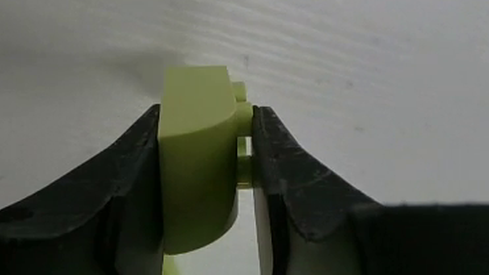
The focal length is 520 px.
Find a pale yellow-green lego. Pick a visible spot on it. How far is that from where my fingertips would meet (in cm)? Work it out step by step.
Where the fingertips would meet: pixel (210, 117), depth ≈ 14.9 cm
Pale yellow-green lego: pixel (204, 112), depth ≈ 12.4 cm
Ahead = object depth - fingertip depth = 12.4 - 14.9 = -2.5 cm
Right of the fingertips ≈ 0.0 cm
Down from the fingertips ≈ -0.4 cm
Total distance = √(ahead² + right² + down²) = √((-2.5)² + 0.0² + (-0.4)²) = 2.5 cm
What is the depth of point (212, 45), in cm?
18.1
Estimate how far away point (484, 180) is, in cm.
23.2
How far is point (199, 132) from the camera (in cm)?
11.8
